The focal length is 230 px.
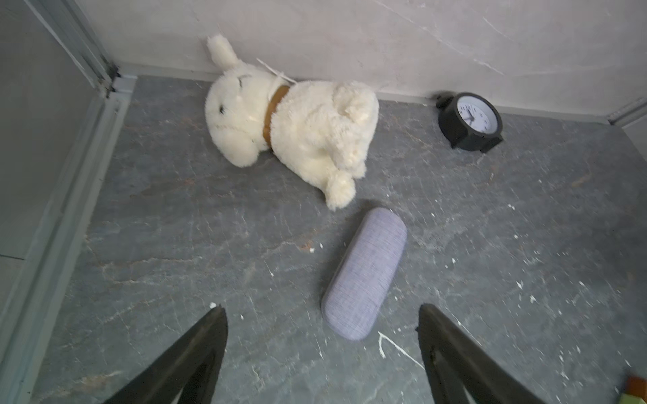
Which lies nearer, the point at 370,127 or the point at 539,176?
the point at 370,127

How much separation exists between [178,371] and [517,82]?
0.674m

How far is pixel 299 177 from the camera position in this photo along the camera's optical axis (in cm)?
33.7

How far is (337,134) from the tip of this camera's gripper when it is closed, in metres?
0.204

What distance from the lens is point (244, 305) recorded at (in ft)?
0.862

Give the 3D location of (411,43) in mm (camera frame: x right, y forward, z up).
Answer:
(153, 388, 240)

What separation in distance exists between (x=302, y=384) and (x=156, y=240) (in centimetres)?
22.7

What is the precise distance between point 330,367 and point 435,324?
226 mm

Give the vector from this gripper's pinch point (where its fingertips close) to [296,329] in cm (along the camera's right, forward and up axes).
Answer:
(-3.1, 16.9, -9.8)

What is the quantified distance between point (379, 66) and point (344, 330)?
0.407 meters

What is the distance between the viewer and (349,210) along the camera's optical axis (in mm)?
335

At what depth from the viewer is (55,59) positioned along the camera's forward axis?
0.296 metres

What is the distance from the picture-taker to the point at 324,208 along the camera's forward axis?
0.328 metres

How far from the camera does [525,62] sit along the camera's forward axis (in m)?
0.443

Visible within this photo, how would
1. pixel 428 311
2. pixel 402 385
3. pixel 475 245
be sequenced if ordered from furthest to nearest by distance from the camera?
pixel 475 245 > pixel 402 385 > pixel 428 311

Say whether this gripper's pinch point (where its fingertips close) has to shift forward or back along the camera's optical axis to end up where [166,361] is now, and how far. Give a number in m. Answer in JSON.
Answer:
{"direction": "back", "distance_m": 0.028}

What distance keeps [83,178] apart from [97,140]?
0.055 m

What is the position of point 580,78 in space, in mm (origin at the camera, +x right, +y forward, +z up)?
(560, 490, 231)

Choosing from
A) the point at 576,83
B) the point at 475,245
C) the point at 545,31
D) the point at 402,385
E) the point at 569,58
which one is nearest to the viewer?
the point at 402,385

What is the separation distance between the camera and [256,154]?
304 mm

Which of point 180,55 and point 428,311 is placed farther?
point 180,55

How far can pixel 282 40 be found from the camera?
0.364 meters

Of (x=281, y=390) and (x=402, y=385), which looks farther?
(x=402, y=385)

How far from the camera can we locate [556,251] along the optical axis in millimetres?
384

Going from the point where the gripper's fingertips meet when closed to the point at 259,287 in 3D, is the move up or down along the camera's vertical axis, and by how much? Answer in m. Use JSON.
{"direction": "down", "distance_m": 0.056}

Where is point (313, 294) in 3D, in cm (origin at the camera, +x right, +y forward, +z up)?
(-1.1, 28.2, -11.8)

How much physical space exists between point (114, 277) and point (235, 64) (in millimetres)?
307
